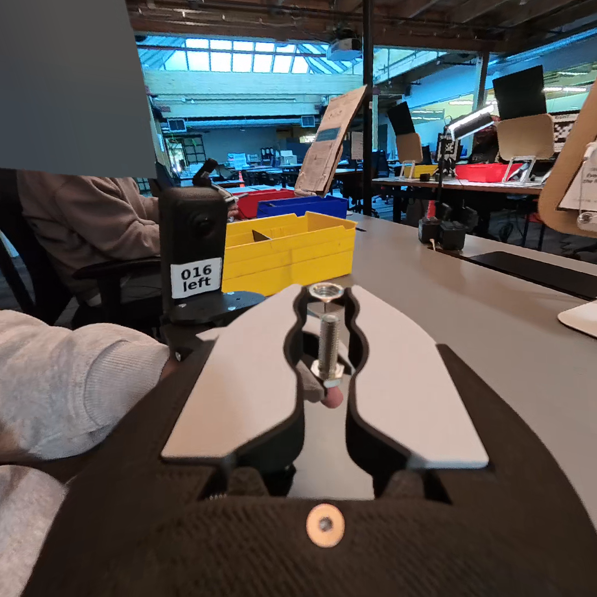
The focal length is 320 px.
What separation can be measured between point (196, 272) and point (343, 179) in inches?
180.60

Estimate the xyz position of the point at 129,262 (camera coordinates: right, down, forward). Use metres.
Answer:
(-0.482, -0.105, 0.976)

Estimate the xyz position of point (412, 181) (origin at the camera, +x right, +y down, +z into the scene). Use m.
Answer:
(0.942, -0.953, 2.522)

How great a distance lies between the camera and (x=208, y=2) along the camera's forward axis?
191.47 inches

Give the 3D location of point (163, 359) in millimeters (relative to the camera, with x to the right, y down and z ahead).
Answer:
(-107, 49, 268)

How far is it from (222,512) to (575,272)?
717 mm

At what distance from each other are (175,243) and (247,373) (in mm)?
171

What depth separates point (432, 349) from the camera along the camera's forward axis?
0.296 feet

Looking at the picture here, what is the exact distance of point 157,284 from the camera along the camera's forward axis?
110.2 centimetres

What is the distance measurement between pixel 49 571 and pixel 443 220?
87.6 centimetres

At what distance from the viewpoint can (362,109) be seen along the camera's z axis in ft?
5.14

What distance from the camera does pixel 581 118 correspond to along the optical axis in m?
0.36

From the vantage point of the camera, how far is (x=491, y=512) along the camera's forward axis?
0.171ft

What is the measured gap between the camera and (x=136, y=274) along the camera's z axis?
3.563ft

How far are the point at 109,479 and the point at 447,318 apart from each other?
45.1 centimetres

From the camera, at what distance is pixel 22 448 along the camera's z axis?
0.894ft

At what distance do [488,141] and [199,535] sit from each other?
3.59 m

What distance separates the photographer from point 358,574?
4.4 centimetres
